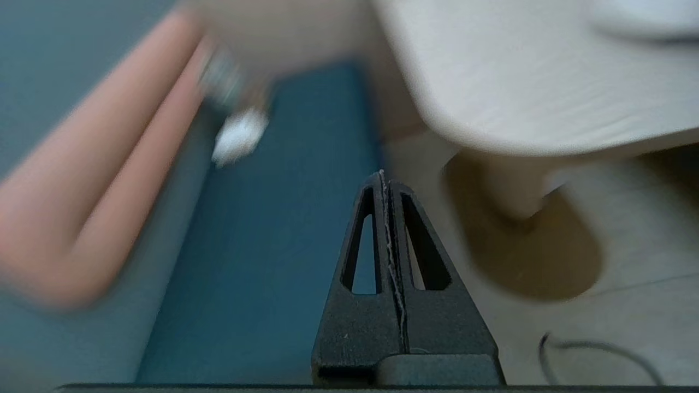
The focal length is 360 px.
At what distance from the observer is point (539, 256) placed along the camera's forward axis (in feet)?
3.355

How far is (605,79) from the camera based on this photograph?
1.468ft

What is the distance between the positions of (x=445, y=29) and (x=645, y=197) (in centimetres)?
89.0

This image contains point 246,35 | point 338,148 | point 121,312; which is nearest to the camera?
point 121,312

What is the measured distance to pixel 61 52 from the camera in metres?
0.759

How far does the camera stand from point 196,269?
0.851 metres

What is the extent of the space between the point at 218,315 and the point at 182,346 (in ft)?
0.293

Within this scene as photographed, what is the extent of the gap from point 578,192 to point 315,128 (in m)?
0.874

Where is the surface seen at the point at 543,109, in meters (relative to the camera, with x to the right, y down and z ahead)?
(0.238, -0.112, 0.438)

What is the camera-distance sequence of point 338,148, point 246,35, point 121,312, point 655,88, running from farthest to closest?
1. point 246,35
2. point 338,148
3. point 121,312
4. point 655,88

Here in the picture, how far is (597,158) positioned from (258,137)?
101.0 centimetres

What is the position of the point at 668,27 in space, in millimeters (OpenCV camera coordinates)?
(399, -217, 445)

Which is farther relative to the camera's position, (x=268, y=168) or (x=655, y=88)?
(x=268, y=168)

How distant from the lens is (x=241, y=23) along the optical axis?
142.4 centimetres

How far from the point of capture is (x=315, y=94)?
51.41 inches

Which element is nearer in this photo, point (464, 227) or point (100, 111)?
point (100, 111)

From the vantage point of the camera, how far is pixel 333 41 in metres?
1.522

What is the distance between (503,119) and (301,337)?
50.2 cm

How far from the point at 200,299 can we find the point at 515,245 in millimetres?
877

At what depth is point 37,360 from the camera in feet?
1.857

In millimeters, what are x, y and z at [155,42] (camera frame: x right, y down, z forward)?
(-549, -445, 998)

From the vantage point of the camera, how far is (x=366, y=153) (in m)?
0.982
